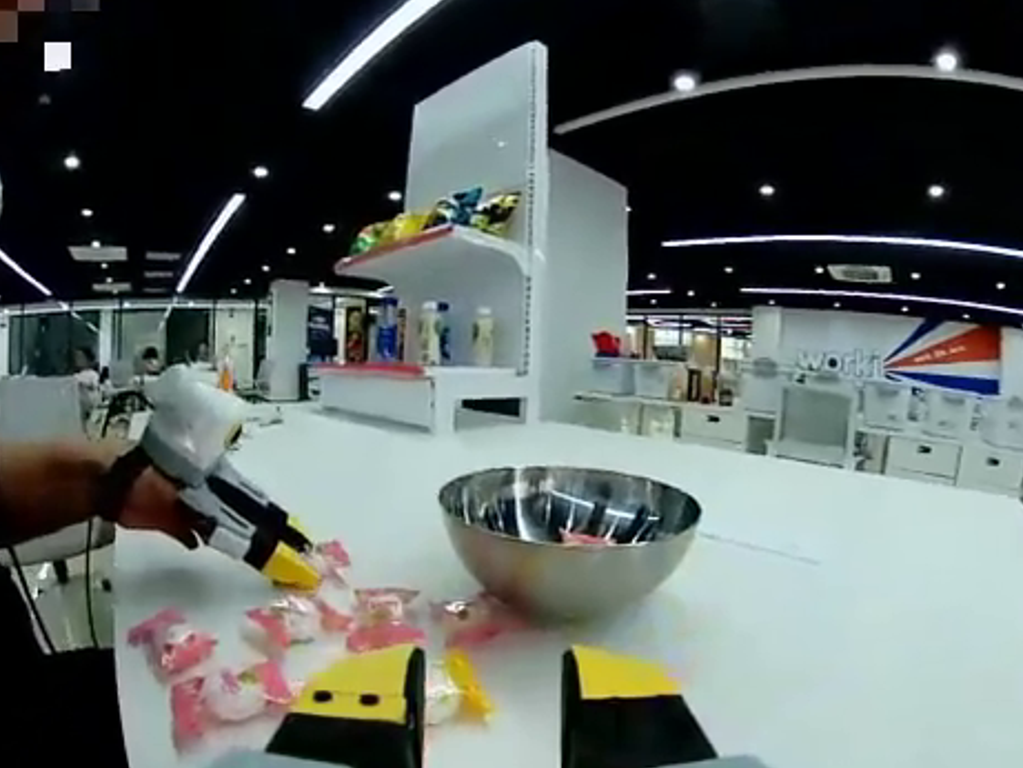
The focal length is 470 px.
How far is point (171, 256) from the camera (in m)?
5.383
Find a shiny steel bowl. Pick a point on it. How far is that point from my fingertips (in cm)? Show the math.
Where the fingertips would meet: at (531, 617), depth ≈ 12.8 cm
Shiny steel bowl: at (509, 518), depth ≈ 39.9 cm
Ahead = object depth − fingertip depth = 39.9 − 12.8 = 27.1 cm
Right of the fingertips ≈ 0.3 cm
Down from the fingertips ≈ 2.4 cm
Distance = √(ahead² + right² + down²) = √(27.1² + 0.3² + 2.4²) = 27.2 cm
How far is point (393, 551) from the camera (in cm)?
44.9
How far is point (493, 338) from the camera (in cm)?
141.1
